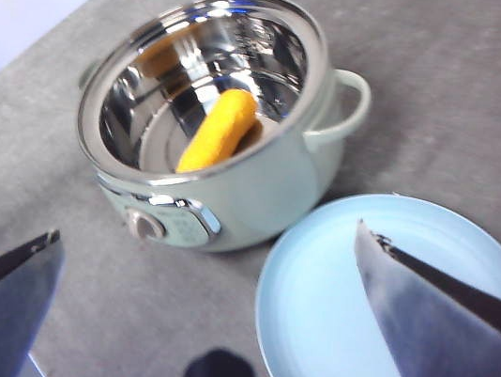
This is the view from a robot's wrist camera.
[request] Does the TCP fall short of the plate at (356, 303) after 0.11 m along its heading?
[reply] Yes
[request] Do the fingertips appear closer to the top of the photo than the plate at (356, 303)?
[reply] Yes.
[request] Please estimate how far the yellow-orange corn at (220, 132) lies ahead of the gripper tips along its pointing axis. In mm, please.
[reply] Around 268 mm forward.
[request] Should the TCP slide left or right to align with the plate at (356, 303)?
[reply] From what I can see, right.
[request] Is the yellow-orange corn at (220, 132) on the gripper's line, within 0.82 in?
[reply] No
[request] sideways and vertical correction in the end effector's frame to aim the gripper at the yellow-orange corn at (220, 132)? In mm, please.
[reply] Move the gripper 7 mm right and 49 mm down.
